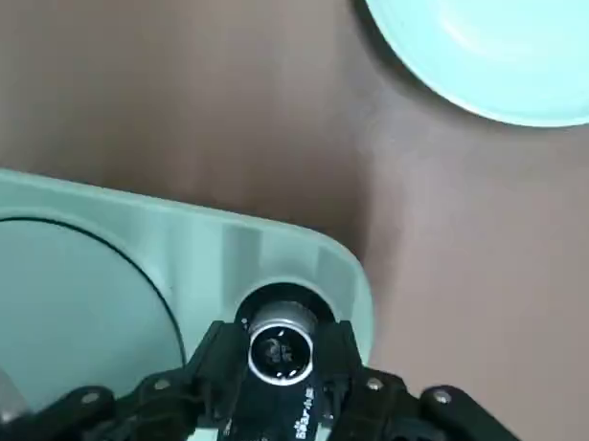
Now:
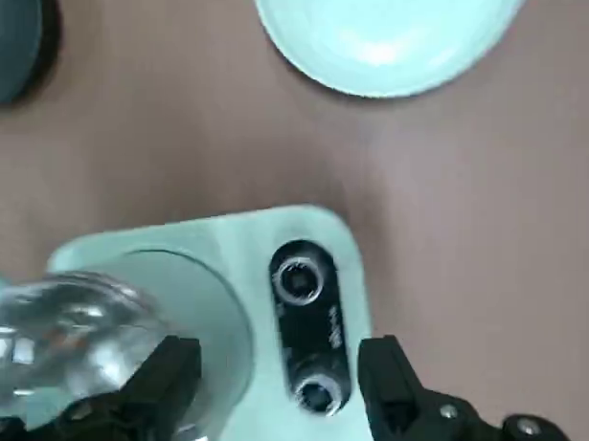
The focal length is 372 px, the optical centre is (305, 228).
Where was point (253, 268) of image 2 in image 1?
[216, 299]
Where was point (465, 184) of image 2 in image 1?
[528, 264]
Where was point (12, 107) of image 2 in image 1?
out of view
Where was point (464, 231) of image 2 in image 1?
[502, 322]
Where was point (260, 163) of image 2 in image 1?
[270, 142]
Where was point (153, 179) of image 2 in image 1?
[108, 110]
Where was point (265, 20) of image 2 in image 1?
out of view
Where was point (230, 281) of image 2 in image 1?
[176, 307]
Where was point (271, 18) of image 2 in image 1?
out of view
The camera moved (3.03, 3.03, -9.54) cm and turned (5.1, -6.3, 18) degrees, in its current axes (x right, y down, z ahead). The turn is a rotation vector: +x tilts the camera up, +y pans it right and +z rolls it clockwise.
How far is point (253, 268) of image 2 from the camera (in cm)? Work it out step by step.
In image 1: (216, 299)
Lens distortion: small
With the camera's turn undone = (216, 299) rotated by (-5.1, 6.3, -18) degrees = (288, 350)
Parallax in y = 350 - 268 = 82 px
Pixels from centre = 350 - 228 = 122 px
Depth = (focal length * move down - pixels from centre * move ahead) / parallax = (372 * 3.03 - 122 * (-9.54)) / 82 = (1127.16 - (-1163.88)) / 82 = 2291.04 / 82 = 27.9 cm
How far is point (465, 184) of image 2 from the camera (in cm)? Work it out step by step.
In image 1: (528, 264)
Lens distortion: small
With the camera's turn undone = (528, 264) rotated by (-5.1, 6.3, -18) degrees = (594, 218)
Parallax in x = 594 - 465 = 129 px
Pixels from centre = 594 - 305 = 289 px
Depth = (focal length * move right - pixels from centre * move ahead) / parallax = (372 * 3.03 - 289 * (-9.54)) / 129 = (1127.16 - (-2757.06)) / 129 = 3884.22 / 129 = 30.1 cm
